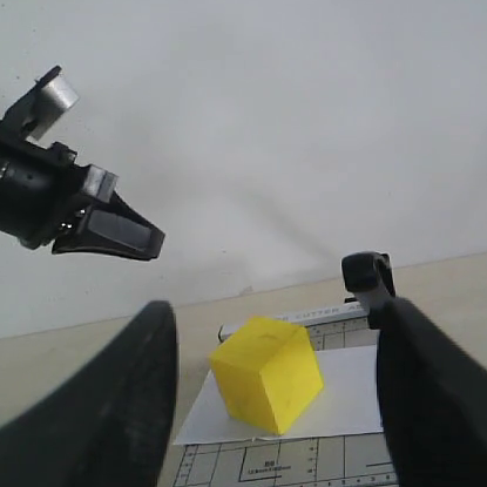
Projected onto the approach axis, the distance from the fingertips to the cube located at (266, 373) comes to 10.4 inches.
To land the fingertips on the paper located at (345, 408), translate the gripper 2.2 inches to the right, 10.3 inches down and 10.8 inches forward.
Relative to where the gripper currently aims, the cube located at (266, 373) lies 0.2 inches to the left and 8.6 inches down.
